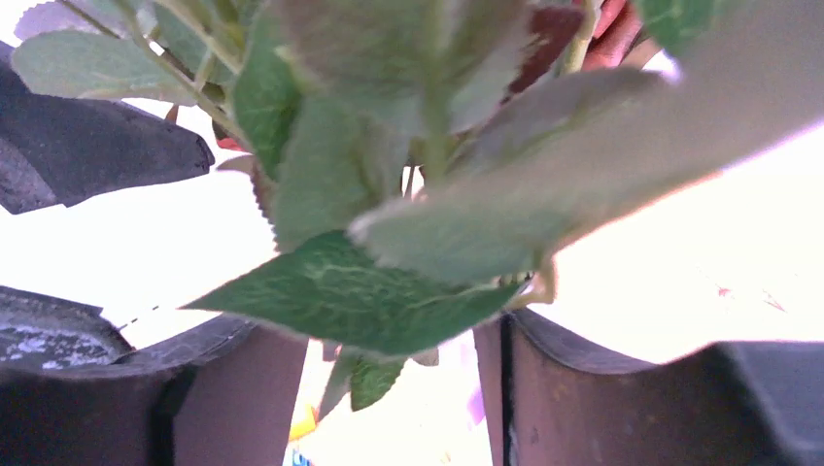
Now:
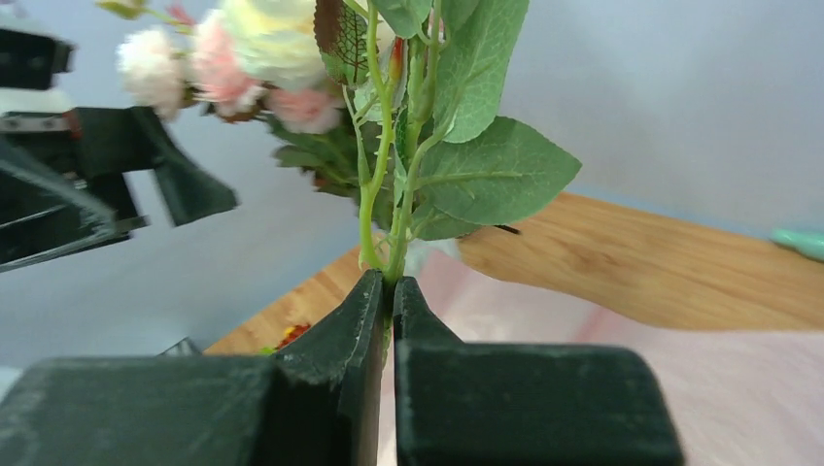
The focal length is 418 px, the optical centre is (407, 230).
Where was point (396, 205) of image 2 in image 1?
moved
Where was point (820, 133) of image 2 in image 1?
out of view
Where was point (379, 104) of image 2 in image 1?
moved
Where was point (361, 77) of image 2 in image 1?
moved
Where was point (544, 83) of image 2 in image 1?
out of view
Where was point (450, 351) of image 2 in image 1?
on the gripper
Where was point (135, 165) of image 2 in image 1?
moved
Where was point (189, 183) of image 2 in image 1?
moved
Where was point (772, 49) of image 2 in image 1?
out of view
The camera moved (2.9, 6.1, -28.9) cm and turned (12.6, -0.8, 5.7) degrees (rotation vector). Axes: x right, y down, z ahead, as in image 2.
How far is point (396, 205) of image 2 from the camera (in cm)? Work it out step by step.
Match in image 1: it moved, so can't triangulate
Depth by eye ≈ 12.6 cm
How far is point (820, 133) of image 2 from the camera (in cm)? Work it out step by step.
Match in image 1: out of view, so can't triangulate
Depth by eye ≈ 47.0 cm
